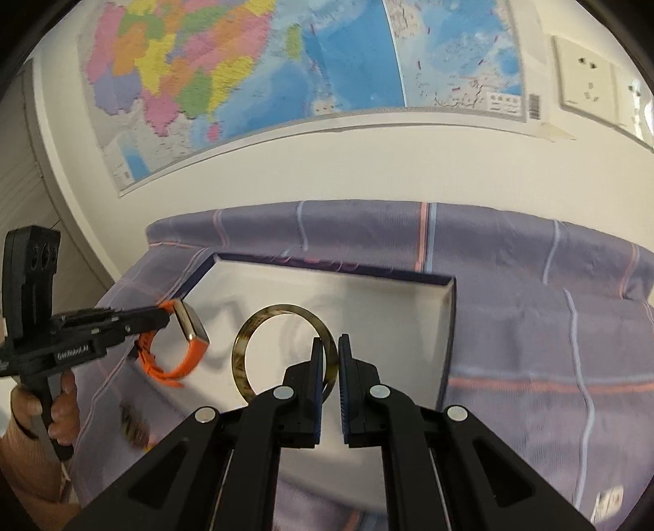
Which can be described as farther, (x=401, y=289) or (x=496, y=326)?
(x=401, y=289)

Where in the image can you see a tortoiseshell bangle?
(241,347)

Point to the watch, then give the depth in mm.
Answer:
[193,349], 155 mm

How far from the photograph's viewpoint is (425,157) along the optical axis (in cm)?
23.6

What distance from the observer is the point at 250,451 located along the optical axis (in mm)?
49

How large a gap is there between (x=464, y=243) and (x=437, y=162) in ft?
0.318

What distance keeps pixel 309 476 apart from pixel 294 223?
300mm

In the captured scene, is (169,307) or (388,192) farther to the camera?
(388,192)

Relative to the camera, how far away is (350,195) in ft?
1.004

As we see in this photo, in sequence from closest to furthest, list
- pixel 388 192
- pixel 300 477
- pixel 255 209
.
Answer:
pixel 300 477, pixel 388 192, pixel 255 209

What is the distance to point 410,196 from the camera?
275mm

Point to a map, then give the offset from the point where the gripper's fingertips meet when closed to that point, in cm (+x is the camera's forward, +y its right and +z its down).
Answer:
(245, 74), offset (9.3, -10.6, -30.0)

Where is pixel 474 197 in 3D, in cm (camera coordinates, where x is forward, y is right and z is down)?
(24.1, 16.7, -9.7)

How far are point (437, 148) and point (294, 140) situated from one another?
173 mm

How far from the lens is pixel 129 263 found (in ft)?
2.832

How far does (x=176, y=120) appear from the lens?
30.0cm

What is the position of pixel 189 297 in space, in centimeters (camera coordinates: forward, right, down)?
(28.5, -17.7, 2.0)

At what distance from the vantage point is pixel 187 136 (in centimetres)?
31.9

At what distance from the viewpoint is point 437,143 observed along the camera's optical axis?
0.219m

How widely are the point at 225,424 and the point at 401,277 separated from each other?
0.188 metres
